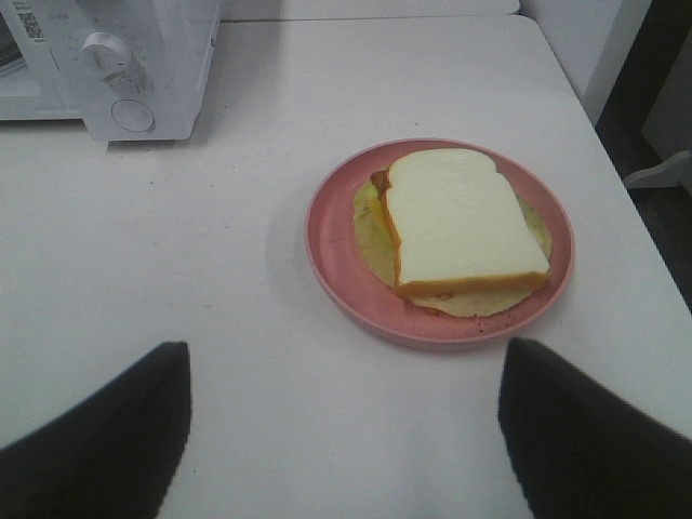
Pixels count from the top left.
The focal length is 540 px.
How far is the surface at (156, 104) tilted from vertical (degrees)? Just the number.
1
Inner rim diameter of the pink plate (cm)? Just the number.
19.5
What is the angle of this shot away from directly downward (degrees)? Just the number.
37
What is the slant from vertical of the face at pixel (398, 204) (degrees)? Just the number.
88
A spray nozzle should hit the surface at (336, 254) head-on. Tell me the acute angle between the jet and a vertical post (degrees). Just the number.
1
